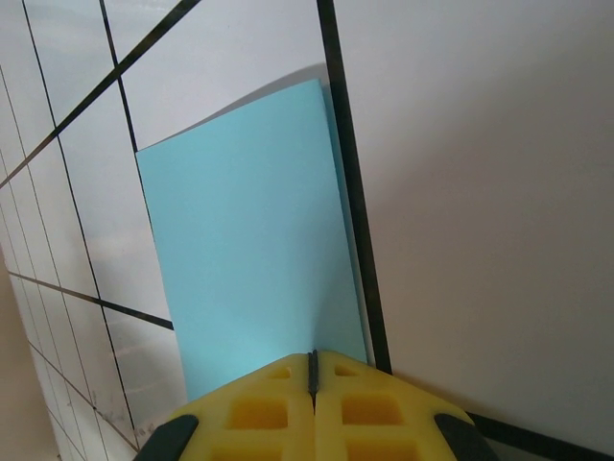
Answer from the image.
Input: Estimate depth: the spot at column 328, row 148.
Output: About 76 millimeters.
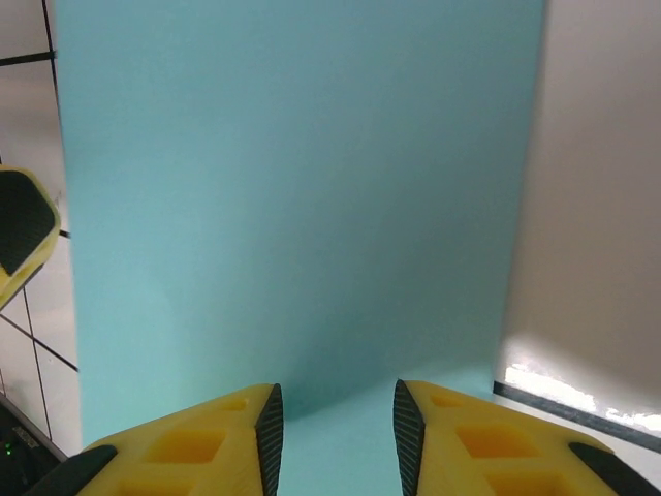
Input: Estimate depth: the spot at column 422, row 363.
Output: About 125 millimeters.
